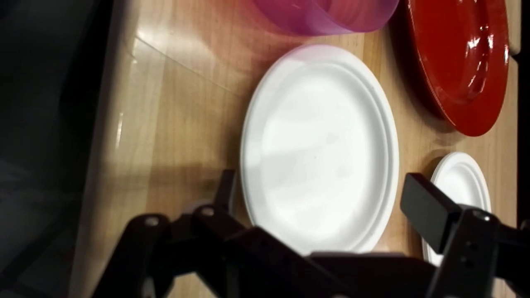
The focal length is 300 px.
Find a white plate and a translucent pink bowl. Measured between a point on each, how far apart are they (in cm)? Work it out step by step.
White plate: at (321, 158), depth ≈ 21.2 cm
Translucent pink bowl: at (304, 17), depth ≈ 16.3 cm
Gap across the image ≈ 8.0 cm
Depth gap = 21.2 - 16.3 = 4.9 cm
Straight-line distance = √(gap across the image² + depth gap²) = √(8.0² + 4.9²) = 9.4 cm
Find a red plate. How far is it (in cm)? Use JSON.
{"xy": [458, 27], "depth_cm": 35.6}
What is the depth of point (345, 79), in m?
0.218
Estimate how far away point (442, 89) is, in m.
0.310
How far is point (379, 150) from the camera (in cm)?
24.2
